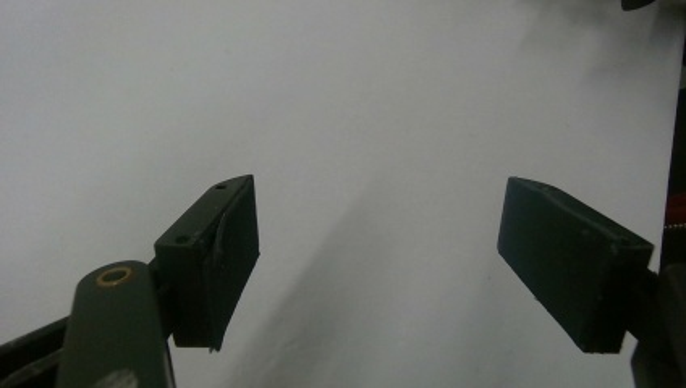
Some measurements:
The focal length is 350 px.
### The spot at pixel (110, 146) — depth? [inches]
It's about 6.6 inches away.

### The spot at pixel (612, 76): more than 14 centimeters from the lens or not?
yes

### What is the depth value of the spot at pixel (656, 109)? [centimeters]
Approximately 21.6 centimeters.

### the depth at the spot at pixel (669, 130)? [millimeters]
The camera is 208 millimeters from the spot at pixel (669, 130).

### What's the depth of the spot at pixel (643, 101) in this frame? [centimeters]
Somewhere near 21.9 centimeters.

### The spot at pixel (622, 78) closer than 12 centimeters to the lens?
no

